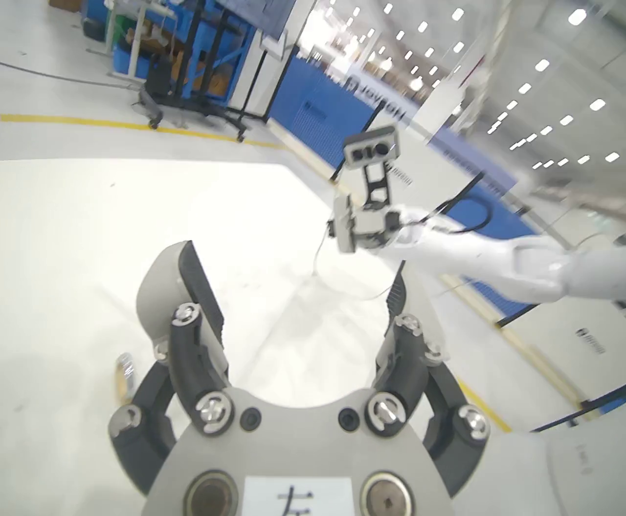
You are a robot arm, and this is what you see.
<question>Between pixel column 318, row 107 and the padlock at pixel column 123, row 373, which is at greater depth?</question>
<answer>Looks like pixel column 318, row 107.</answer>
<question>Between pixel column 452, row 27 and pixel column 125, row 266, which is at greater depth?</question>
<answer>Looks like pixel column 452, row 27.</answer>
<question>Between pixel column 540, row 142 and pixel column 140, row 119, which is at greater depth?</question>
<answer>Looks like pixel column 540, row 142.</answer>
<question>Between pixel column 132, row 339 and pixel column 195, row 222, which is at greater depth?</question>
<answer>Looks like pixel column 195, row 222.</answer>
